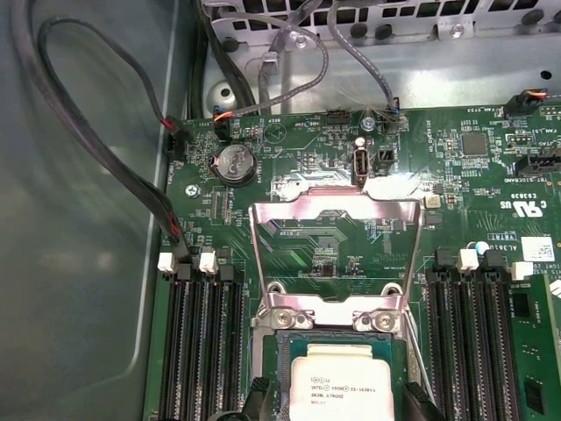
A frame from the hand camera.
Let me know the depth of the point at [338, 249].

0.171 m

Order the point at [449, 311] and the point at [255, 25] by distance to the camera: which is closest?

the point at [449, 311]

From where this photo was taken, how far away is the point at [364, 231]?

0.172 m

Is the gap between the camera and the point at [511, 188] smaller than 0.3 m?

yes

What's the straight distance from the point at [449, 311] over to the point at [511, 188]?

0.069 m

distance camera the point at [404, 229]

0.169 m

